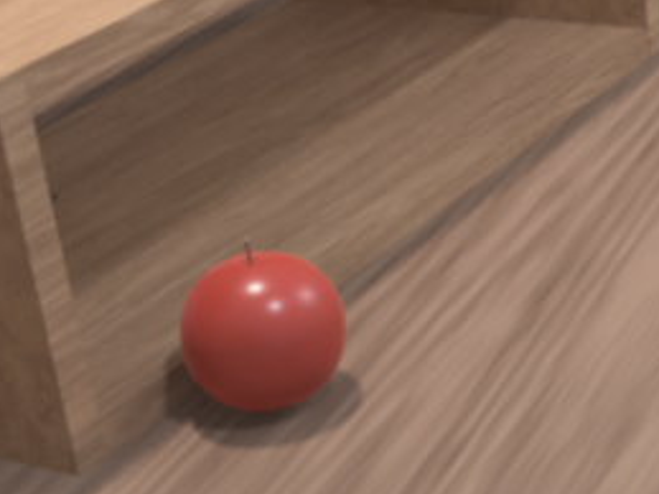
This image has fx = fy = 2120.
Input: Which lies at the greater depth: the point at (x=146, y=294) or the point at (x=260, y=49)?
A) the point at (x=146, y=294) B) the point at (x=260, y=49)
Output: B) the point at (x=260, y=49)
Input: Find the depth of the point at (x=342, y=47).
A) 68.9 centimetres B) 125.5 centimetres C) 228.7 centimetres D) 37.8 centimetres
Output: B) 125.5 centimetres
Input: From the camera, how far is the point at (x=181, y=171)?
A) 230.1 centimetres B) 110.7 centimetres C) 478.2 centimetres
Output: B) 110.7 centimetres
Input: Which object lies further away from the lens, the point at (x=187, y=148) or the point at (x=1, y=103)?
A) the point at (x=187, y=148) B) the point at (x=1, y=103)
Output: A) the point at (x=187, y=148)
